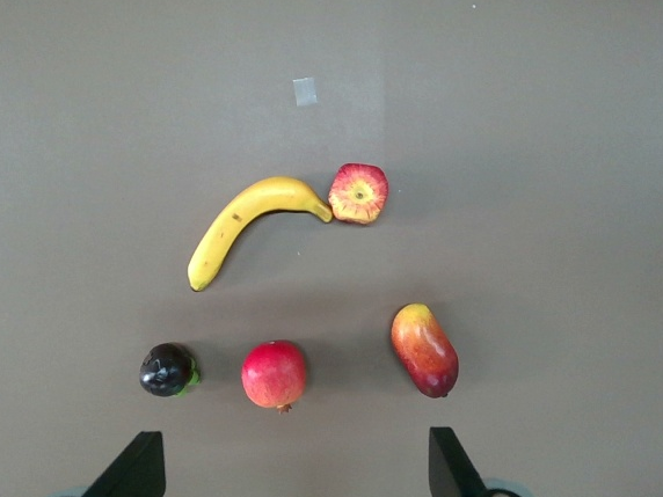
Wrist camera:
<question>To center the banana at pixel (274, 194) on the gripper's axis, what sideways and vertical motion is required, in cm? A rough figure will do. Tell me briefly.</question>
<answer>Move 5 cm to the left and 12 cm up.</answer>
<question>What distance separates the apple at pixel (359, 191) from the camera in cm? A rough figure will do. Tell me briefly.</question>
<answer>Maybe 48 cm.</answer>
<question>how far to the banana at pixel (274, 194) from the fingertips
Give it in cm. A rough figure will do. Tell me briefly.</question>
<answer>It's 37 cm.</answer>
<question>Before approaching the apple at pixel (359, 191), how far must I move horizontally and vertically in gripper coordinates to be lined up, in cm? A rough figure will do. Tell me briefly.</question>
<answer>Shift 4 cm to the right and 12 cm up.</answer>
